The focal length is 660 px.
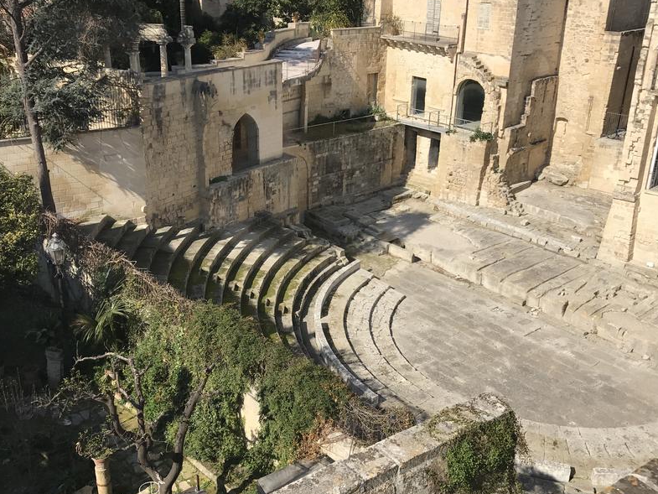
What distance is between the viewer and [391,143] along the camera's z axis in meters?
28.5

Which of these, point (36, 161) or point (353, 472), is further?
point (36, 161)

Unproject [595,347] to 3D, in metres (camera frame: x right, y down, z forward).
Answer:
(7.56, 2.86, 18.58)

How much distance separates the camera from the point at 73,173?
16839 mm

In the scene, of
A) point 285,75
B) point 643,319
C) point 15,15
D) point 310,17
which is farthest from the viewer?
point 310,17

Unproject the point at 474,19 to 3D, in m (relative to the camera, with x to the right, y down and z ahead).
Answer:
(5.82, -9.10, 26.50)

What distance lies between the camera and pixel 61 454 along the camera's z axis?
12004 millimetres

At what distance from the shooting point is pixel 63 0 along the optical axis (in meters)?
14.9

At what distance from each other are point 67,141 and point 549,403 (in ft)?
43.5

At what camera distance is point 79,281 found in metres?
14.8

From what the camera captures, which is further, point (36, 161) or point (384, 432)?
point (36, 161)

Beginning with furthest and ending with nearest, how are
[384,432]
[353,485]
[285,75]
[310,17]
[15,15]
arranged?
[310,17] → [285,75] → [15,15] → [384,432] → [353,485]

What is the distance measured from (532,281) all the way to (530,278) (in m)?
0.24

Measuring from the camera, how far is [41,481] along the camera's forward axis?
11413mm

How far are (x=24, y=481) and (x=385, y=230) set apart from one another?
638 inches

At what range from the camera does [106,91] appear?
655 inches

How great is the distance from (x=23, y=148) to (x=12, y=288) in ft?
11.9

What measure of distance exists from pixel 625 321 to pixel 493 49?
40.7ft

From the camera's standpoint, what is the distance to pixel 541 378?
1704 cm

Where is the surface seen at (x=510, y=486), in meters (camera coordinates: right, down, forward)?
(2.47, 3.25, 8.85)

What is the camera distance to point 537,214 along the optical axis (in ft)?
85.1

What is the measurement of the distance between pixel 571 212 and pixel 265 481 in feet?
65.3

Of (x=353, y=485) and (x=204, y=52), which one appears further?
(x=204, y=52)
